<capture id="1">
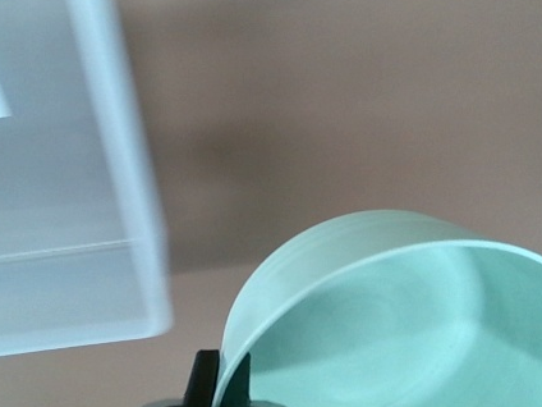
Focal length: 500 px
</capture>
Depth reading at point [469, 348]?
Roughly 189 mm.
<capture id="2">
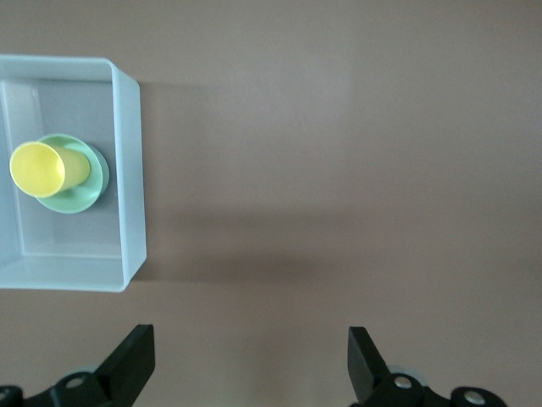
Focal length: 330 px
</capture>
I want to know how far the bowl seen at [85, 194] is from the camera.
Roughly 519 mm.
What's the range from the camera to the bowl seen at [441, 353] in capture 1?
Roughly 193 mm.
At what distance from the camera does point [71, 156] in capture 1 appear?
Roughly 374 mm.
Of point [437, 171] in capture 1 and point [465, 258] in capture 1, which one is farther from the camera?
Point [437, 171] in capture 1.
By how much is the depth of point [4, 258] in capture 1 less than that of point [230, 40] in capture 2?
93 mm.
